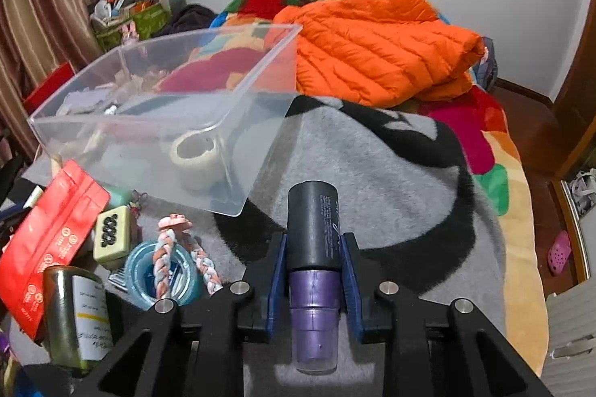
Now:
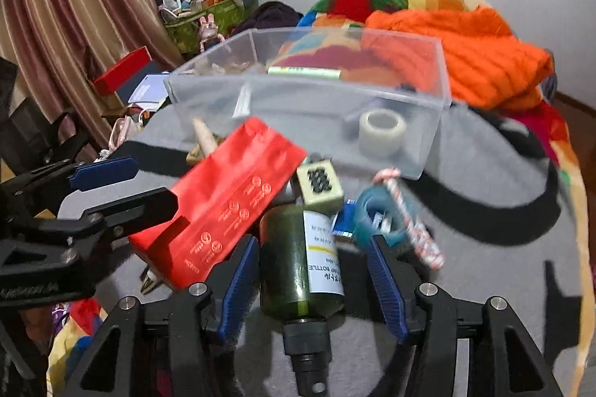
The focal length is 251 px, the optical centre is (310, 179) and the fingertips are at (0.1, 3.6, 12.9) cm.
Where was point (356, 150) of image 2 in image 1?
[178, 183]
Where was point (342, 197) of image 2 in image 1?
[123, 251]
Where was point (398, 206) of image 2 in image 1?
[156, 271]
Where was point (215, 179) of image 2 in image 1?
[35, 232]
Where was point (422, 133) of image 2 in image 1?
[226, 160]
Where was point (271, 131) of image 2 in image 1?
[82, 176]
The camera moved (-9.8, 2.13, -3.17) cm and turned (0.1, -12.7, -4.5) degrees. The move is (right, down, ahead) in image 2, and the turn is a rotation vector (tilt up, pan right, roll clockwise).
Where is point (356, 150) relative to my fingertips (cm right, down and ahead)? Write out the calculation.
In image 1: (178, 183)
Lens distortion: too large to triangulate
Estimated depth ≈ 19.4 cm
Right of the camera = (x - centre x) * depth / focal length = (356 - 310) * 19.4 / 251 = 3.6 cm
Down from the camera = (y - centre y) * depth / focal length = (150 - 179) * 19.4 / 251 = -2.2 cm
From the fingertips = (right, down, depth) - fingertips = (3.6, -2.2, 19.4) - (0.1, 3.6, 12.9) = (3.5, -5.8, 6.5) cm
Would closing now pinch that exact spot? no
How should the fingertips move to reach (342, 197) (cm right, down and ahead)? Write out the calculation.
In image 1: (123, 251)
Lens distortion: too large to triangulate
Estimated depth ≈ 15.4 cm
Right of the camera = (x - centre x) * depth / focal length = (342 - 310) * 15.4 / 251 = 2.0 cm
Down from the camera = (y - centre y) * depth / focal length = (197 - 179) * 15.4 / 251 = 1.1 cm
From the fingertips = (right, down, depth) - fingertips = (2.0, 1.1, 15.4) - (0.1, 3.6, 12.9) = (1.9, -2.5, 2.5) cm
Would closing now pinch that exact spot? no
